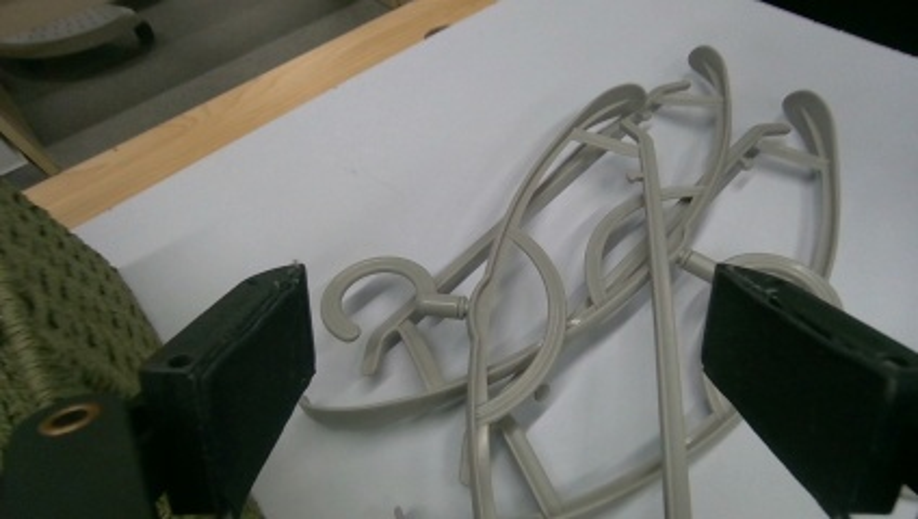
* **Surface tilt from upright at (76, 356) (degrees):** 3
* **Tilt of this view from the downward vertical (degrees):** 34
